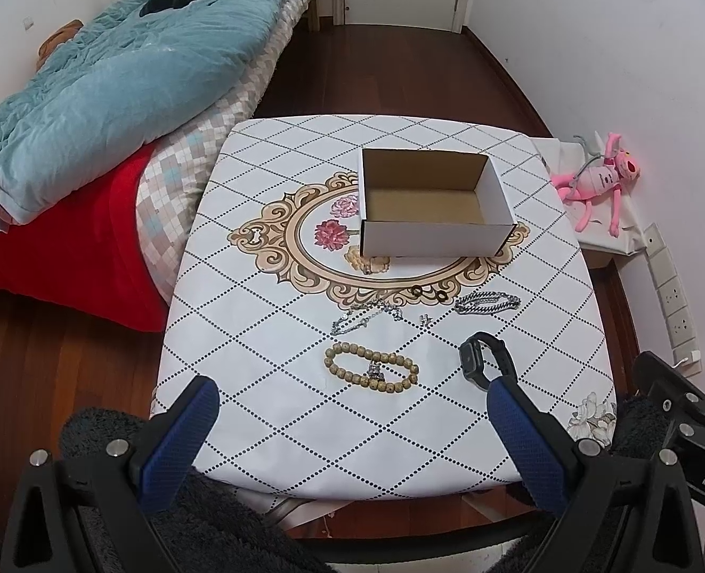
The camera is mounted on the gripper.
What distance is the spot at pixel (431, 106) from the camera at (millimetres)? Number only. 1272
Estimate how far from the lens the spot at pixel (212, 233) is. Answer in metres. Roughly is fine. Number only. 0.41
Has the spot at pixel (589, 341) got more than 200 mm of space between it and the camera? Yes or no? Yes
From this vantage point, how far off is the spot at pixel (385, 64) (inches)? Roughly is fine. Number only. 58
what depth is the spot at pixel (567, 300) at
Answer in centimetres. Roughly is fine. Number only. 37
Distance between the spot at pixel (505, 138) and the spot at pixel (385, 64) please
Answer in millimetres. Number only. 1327
